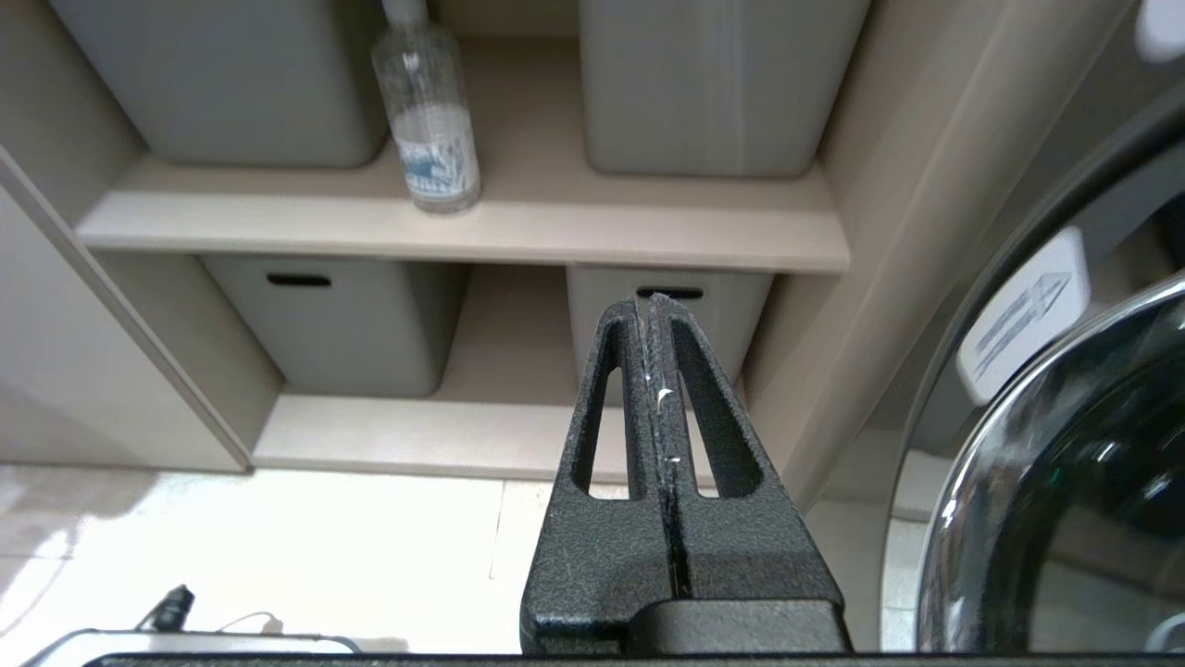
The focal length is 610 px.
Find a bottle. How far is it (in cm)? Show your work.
Position in the image: (417, 54)
Opposite edges: (387, 111), (465, 99)
Size in pixels = √((465 − 387)² + (111 − 99)²) = 79 px
Real size ≈ 6.6 cm
Depth = focal length × real size / size in pixels = 610 × 6.6 / 79 = 51.0 cm
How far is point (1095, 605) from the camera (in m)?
0.327
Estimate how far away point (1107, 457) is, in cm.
30.0
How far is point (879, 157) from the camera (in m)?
0.502
